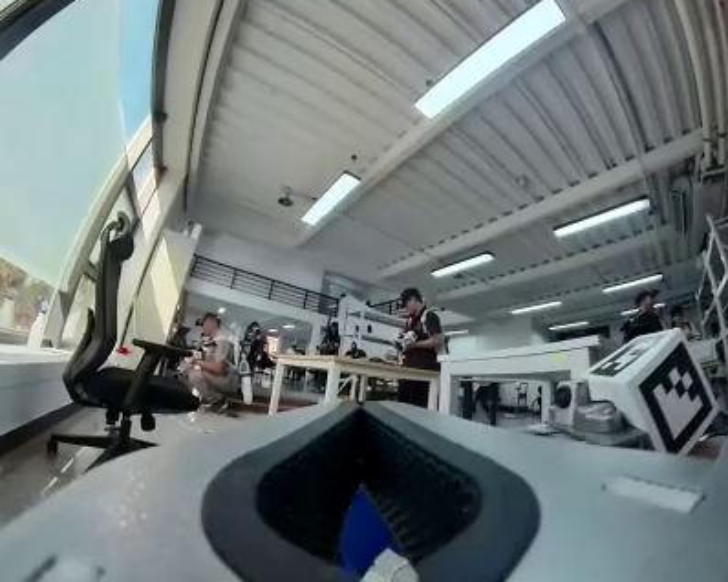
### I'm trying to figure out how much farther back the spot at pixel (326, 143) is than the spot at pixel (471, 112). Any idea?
55 centimeters

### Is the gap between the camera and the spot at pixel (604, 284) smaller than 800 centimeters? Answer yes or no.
yes

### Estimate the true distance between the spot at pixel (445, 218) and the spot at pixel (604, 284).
359 centimeters

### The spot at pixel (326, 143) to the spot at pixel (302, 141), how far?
26 centimeters

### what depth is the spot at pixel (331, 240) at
465 centimeters

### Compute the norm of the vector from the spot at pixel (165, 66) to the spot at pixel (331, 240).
344 centimeters

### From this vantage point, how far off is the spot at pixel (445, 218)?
369 centimeters

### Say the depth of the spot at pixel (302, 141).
261 centimeters

